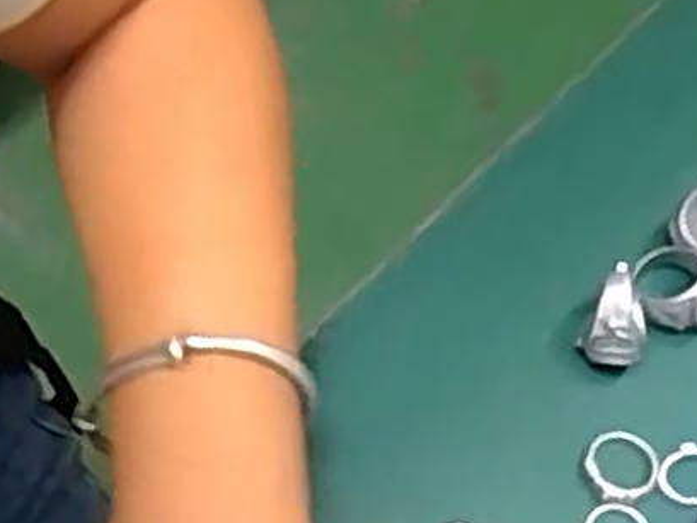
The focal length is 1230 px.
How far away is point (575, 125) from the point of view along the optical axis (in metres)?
0.420

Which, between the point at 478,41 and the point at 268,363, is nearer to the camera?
the point at 268,363

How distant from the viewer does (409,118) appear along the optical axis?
4.556 feet

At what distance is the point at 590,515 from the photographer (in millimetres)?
364

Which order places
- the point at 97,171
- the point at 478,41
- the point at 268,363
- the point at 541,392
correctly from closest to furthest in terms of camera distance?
the point at 268,363
the point at 97,171
the point at 541,392
the point at 478,41

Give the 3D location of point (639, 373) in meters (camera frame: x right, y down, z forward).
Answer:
(0.091, 0.035, 0.387)

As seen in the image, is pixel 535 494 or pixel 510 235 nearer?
pixel 535 494

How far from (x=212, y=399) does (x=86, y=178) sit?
8.3cm

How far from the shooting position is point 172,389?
1.013ft

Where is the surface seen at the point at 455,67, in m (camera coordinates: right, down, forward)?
(0.118, -0.215, 1.384)

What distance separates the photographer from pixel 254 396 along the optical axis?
0.311 metres

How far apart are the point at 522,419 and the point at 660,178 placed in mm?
97

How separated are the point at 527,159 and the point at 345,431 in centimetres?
11.4

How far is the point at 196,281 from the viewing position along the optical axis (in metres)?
0.343

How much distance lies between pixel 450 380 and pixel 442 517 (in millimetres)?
43

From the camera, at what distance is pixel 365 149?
139.3cm

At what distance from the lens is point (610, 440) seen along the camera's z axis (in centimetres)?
37.4

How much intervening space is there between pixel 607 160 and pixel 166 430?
18.7 cm

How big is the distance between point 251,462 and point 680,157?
0.193 metres

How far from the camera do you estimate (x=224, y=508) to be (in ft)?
0.967

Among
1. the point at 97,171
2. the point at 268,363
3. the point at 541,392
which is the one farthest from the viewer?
the point at 541,392

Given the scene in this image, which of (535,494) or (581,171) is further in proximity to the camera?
(581,171)

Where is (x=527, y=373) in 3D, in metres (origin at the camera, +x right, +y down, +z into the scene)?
(0.056, 0.035, 0.384)
